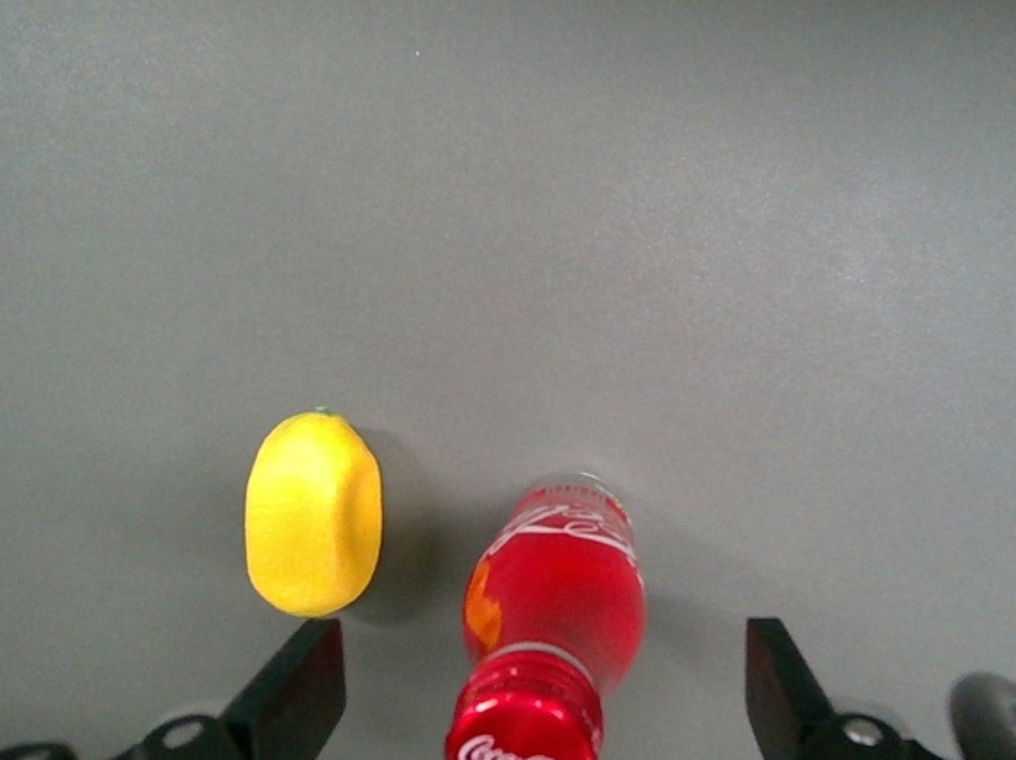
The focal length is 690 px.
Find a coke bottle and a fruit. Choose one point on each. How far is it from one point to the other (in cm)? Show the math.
Coke bottle: pixel (554, 600), depth ≈ 15.6 cm
Fruit: pixel (315, 475), depth ≈ 25.4 cm
Offset in the image plane ≈ 9.4 cm
Depth offset = 25.4 - 15.6 = 9.8 cm
Straight-line distance = sqrt(offset in the image plane^2 + depth offset^2) = sqrt(9.4^2 + 9.8^2) = 13.6 cm
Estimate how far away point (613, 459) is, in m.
0.296
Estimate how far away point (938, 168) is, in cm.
29.1
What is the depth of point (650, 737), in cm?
29.9
